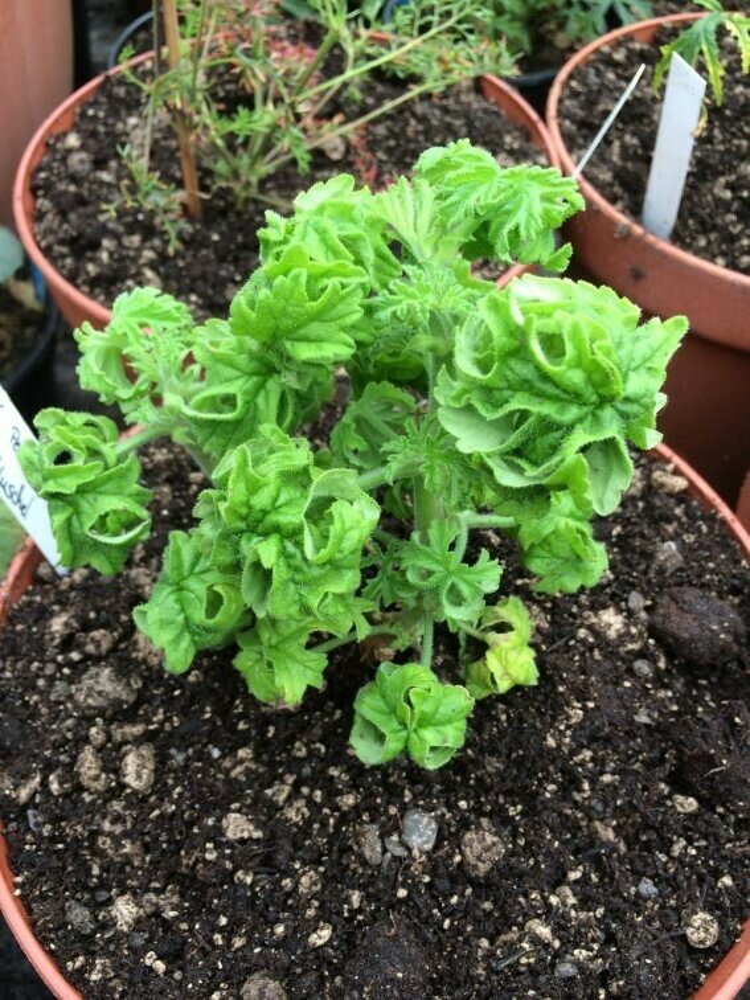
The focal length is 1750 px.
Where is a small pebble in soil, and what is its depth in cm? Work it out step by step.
Position in the image: (103, 692)
Endpoints: (73, 697), (136, 687)
Span in pixels = sqrt((136 - 73)^2 + (697 - 687)^2) = 64 px
True span: about 1.9 cm
Distance from the camera = focal length * true span / span in pixels = 1750 * 1.9 / 64 = 52.0 cm
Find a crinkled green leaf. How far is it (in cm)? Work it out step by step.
Position in the image: (291, 528)
Endpoints: (246, 443), (349, 623)
Span in pixels = sqrt((349 - 246)^2 + (623 - 443)^2) = 207 px
True span: about 4.9 cm
Distance from the camera = focal length * true span / span in pixels = 1750 * 4.9 / 207 = 41.4 cm
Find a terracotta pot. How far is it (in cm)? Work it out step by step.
Position in the image: (65, 121)
Endpoints: (17, 220), (529, 109)
Span in pixels = sqrt((529 - 17)^2 + (220 - 109)^2) = 524 px
True span: about 19.5 cm
Distance from the camera = focal length * true span / span in pixels = 1750 * 19.5 / 524 = 65.1 cm
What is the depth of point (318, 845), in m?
0.489
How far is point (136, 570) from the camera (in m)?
0.542
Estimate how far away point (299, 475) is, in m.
0.422
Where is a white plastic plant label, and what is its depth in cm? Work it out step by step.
Position in the image: (673, 147)
Endpoints: (658, 236), (688, 65)
Span in pixels = sqrt((688 - 658)^2 + (236 - 65)^2) = 174 px
True span: about 5.7 cm
Distance from the camera = focal length * true span / span in pixels = 1750 * 5.7 / 174 = 57.3 cm
